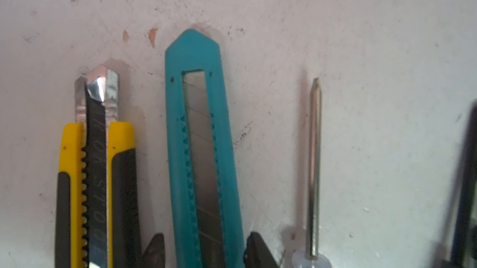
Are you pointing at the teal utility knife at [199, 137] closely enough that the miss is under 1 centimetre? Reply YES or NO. NO
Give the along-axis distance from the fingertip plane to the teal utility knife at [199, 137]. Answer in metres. 0.036
